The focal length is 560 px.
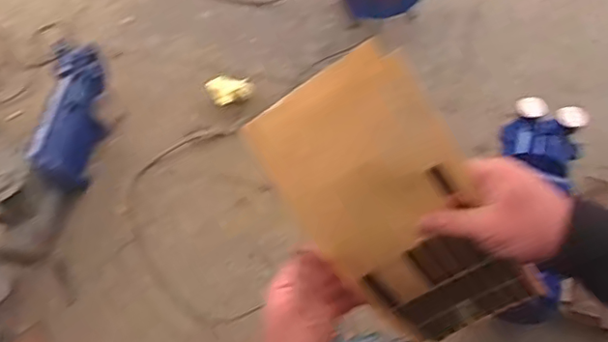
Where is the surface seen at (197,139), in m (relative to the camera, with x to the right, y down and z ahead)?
(-0.346, -0.103, 1.840)

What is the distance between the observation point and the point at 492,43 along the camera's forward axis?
1947 mm

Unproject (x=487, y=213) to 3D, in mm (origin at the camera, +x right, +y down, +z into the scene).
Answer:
(160, 37, 483)

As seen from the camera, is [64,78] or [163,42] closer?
[64,78]

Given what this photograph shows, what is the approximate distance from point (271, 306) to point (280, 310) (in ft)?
0.044

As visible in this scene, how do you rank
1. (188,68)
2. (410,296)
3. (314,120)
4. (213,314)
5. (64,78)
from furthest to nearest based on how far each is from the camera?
(188,68) → (64,78) → (213,314) → (410,296) → (314,120)

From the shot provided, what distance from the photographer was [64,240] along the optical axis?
5.487ft

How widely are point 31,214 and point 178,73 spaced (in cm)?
68.2

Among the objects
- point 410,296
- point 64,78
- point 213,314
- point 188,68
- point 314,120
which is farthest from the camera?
point 188,68

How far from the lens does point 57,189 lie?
1.693 metres

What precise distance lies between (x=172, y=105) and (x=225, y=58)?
0.250 metres

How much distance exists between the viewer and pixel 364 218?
51.4 cm

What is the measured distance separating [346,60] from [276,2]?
1759mm

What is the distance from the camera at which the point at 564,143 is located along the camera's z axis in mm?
1505

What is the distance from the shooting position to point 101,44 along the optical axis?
207.2cm

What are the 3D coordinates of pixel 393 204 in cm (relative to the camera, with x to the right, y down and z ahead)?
(8.2, 3.0, 50.7)

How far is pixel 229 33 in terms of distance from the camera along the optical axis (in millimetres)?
2002

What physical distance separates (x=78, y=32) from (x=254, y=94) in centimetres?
75.4

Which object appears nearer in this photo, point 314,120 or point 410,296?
point 314,120

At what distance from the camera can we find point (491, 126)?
198.1 centimetres

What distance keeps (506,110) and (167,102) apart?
3.920 ft

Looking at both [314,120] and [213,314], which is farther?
[213,314]

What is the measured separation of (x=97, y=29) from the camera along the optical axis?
208.9 centimetres
